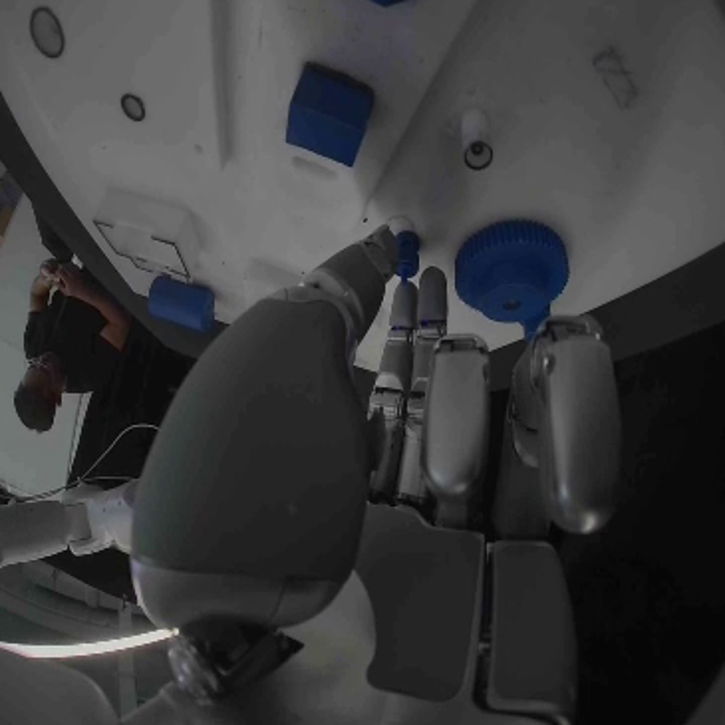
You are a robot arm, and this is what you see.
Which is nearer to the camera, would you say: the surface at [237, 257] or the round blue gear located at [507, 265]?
round blue gear located at [507, 265]
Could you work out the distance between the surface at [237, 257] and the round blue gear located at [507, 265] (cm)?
17.3
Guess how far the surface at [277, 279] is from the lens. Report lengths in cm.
18.1
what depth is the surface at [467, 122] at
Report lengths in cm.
7.0
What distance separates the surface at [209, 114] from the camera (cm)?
7.4
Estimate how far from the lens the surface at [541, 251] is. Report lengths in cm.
10.5
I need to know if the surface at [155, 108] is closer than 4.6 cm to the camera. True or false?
false
